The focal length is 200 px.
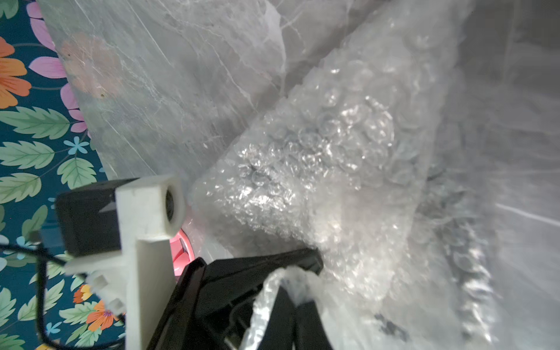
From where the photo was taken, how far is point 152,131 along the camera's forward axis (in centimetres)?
22.0

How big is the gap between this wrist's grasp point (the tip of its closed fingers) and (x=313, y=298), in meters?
0.020

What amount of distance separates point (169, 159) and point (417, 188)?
23.2 centimetres

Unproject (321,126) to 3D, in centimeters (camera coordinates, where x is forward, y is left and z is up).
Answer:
(11.3, -2.3, 2.5)

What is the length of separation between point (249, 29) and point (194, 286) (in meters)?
0.156

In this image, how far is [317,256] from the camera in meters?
0.140

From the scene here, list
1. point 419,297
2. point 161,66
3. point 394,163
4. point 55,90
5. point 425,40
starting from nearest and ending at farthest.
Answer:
point 425,40
point 394,163
point 419,297
point 161,66
point 55,90

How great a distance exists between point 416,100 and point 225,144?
131 mm

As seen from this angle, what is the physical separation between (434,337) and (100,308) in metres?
0.716

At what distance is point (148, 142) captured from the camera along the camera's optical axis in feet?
0.764

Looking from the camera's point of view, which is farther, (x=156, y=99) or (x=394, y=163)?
(x=156, y=99)

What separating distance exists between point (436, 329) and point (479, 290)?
0.133 feet

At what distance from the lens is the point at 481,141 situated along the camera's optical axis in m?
0.083

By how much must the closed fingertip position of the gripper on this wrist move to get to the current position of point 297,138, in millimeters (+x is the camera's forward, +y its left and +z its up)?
(28, -9, 71)

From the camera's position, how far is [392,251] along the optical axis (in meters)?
0.119

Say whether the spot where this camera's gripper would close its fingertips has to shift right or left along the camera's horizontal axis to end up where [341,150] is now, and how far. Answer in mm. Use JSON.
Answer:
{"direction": "right", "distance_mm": 33}

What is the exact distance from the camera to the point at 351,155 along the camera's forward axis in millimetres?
110

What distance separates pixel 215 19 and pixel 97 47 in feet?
0.645

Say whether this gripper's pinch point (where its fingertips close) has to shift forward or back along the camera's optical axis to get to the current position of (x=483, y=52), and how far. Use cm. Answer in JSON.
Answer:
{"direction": "back", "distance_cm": 2.1}

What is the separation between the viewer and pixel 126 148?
0.892 ft

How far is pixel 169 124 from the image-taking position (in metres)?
0.197

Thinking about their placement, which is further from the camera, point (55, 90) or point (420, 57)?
point (55, 90)

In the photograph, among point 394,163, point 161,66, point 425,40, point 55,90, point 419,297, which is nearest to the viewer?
point 425,40

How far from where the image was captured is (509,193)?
84 mm

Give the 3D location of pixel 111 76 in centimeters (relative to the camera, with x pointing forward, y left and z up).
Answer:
(22.8, 20.0, 10.4)

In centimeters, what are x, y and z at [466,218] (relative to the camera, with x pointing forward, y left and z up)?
(9.5, -8.9, -2.1)

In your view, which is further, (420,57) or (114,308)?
(114,308)
